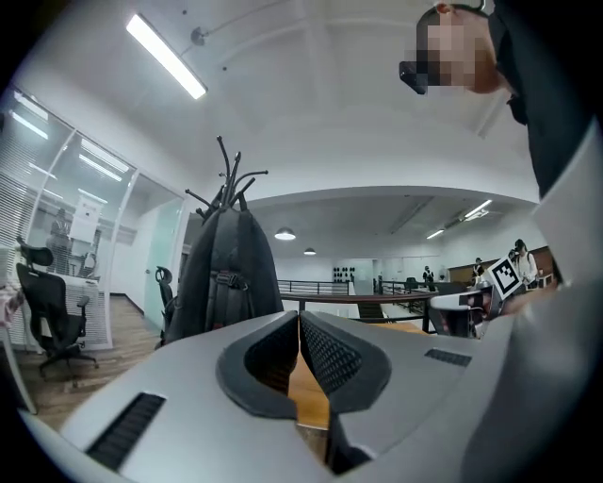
Distance of the bag at (226, 274) from the lens? I need it in m. Tell me briefly. Estimated at 0.32 meters.
Estimate the distance between the camera and the surface at (266, 268). I need it in m. Tell me briefly. About 0.39 meters.
Would the surface at (230, 149) be farther from the viewpoint than the surface at (172, 250)? (Y/N) Y
